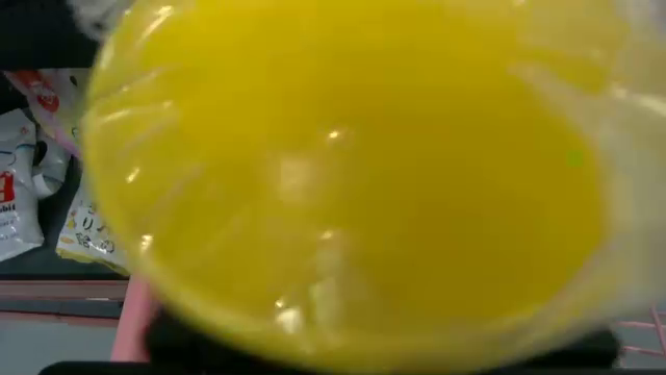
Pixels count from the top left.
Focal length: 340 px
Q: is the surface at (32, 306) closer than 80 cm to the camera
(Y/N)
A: N.
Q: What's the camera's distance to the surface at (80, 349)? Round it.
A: Approximately 98 cm.
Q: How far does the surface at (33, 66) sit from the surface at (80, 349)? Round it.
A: Approximately 101 cm.
